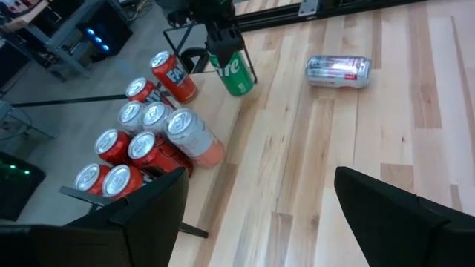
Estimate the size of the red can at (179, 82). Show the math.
Physical size ~ 13.1 cm
Edge pixels: (156, 55), (193, 98)
Apparent size = sqrt((193 - 156)**2 + (98 - 55)**2) = 57 px
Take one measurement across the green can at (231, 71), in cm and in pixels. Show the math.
Physical size ~ 6.0 cm
Edge pixels: (221, 77), (245, 64)
Apparent size = sqrt((245 - 221)**2 + (77 - 64)**2) = 27 px
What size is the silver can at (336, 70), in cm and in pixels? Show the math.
Physical size ~ 12.6 cm
Edge pixels: (305, 70), (369, 72)
Apparent size = sqrt((369 - 305)**2 + (72 - 70)**2) = 64 px
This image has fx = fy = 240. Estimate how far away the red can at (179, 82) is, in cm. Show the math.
Depth = focal length * physical size / apparent size = 240 * 13.1 / 57 = 55.2 cm
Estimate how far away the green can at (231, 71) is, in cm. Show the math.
Depth = focal length * physical size / apparent size = 240 * 6.0 / 27 = 53.3 cm
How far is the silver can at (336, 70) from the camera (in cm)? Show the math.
Depth = focal length * physical size / apparent size = 240 * 12.6 / 64 = 47.2 cm
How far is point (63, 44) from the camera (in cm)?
283.4
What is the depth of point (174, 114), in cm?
42.2
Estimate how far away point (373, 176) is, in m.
0.407
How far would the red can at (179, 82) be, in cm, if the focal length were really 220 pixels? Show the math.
Depth = focal length * physical size / apparent size = 220 * 13.1 / 57 = 50.6 cm
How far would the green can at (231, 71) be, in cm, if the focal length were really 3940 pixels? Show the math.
Depth = focal length * physical size / apparent size = 3940 * 6.0 / 27 = 875.6 cm
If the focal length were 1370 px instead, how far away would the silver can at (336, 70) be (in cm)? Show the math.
Depth = focal length * physical size / apparent size = 1370 * 12.6 / 64 = 269.7 cm
